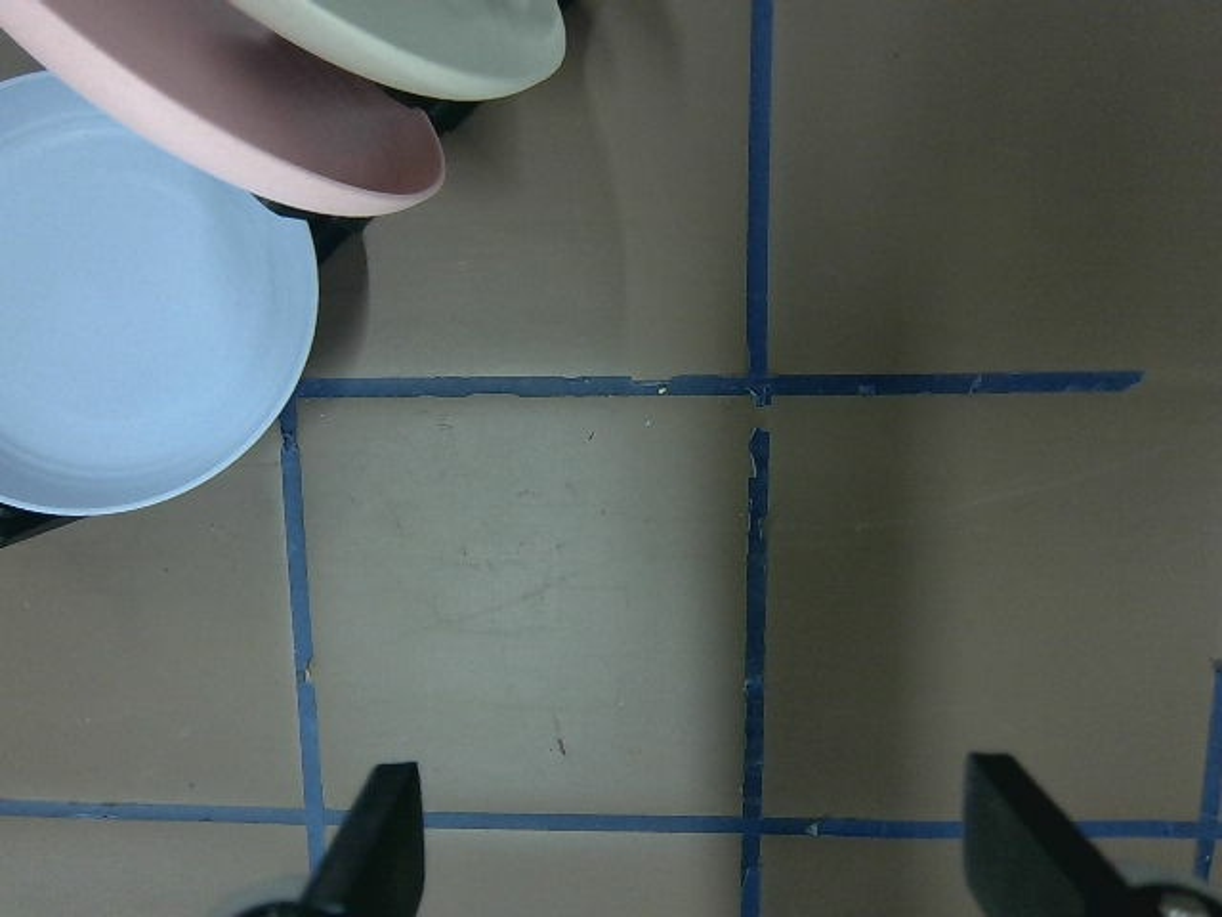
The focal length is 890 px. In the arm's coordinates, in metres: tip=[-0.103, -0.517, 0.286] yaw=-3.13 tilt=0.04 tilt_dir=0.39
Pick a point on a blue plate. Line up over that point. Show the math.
Blue plate: at (132, 325)
Spot straight below the gripper: (665, 500)
Gap right in the picture: about -0.256 m
Gap up in the picture: about 0.094 m
Picture right, in the arm's axes = (cos(yaw), sin(yaw)) = (cos(-3.13), sin(-3.13)) = (-1.000, -0.012)
Picture up, in the arm's axes = (-sin(yaw), cos(yaw)) = (0.012, -1.000)
Move = gap right * picture right + gap up * picture up = -0.256 * (-1.000, -0.012) + 0.094 * (0.012, -1.000) = (0.257, -0.091) m
Target = tip + move = (-0.103, -0.517) + (0.257, -0.091) = (0.154, -0.608) m
Distance to move = sqrt(0.257^2 + (-0.091)^2) = 0.273 m
Lined up to begin with (within 0.02 m)? 0.273 >= 0.02, so no
